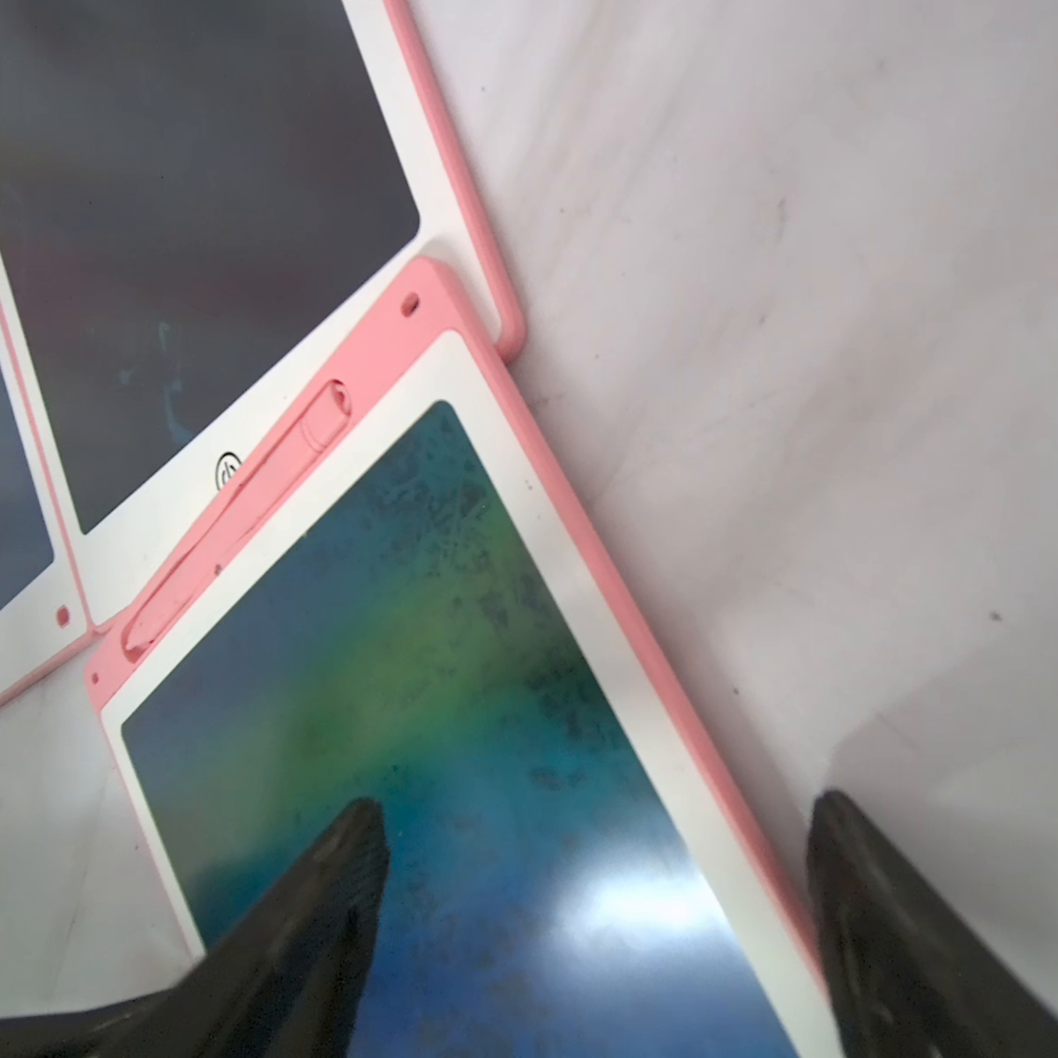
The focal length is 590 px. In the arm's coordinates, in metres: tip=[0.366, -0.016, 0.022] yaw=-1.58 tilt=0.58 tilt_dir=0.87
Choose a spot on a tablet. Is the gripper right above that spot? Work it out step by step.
Tablet: pixel (383, 633)
Where the gripper would land: (626, 809)
Offset right in the picture ≈ -0.057 m
Offset up in the picture ≈ 0.021 m
Picture right, in the arm's axes = (cos(yaw), sin(yaw)) = (cos(-1.58), sin(-1.58)) = (-0.009, -1.000)
Picture up, in the arm's axes = (-sin(yaw), cos(yaw)) = (1.000, -0.009)
Move = offset right × picture right + offset up × picture up = -0.057 × (-0.009, -1.000) + 0.021 × (1.000, -0.009) = (0.022, 0.057) m
Target = tip + move = (0.366, -0.016) + (0.022, 0.057) = (0.388, 0.041) m
Distance to move = √(0.022² + 0.057²) = 0.061 m
Lined up (within 0.02 m)? 0.061 ≥ 0.02, so no
